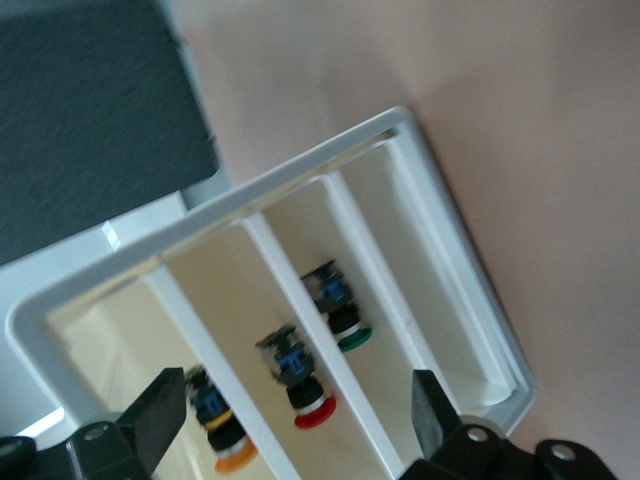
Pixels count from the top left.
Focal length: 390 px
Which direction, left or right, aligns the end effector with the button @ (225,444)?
Left
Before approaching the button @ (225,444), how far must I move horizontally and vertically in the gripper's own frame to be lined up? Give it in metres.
0.061 m left, 0.092 m down
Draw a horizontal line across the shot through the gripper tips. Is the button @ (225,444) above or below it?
Below
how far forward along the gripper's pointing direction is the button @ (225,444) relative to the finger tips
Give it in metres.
0.107 m
